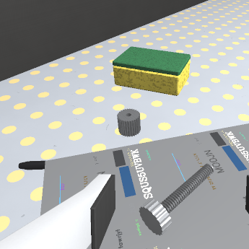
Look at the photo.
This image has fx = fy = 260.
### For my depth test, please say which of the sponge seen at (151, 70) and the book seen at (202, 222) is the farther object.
The sponge

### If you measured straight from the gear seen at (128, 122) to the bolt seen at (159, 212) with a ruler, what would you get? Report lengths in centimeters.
About 12.1cm

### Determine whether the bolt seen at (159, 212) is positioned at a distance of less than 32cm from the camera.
Yes

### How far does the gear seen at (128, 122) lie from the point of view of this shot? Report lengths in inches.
About 9.9in

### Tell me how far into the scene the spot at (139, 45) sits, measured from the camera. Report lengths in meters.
About 0.468m

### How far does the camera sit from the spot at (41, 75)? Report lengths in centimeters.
About 38.7cm

